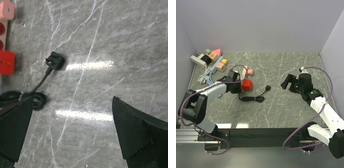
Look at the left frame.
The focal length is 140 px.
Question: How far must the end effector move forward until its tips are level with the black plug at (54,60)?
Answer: 0.148 m

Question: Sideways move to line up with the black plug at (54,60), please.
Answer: 0.043 m to the left

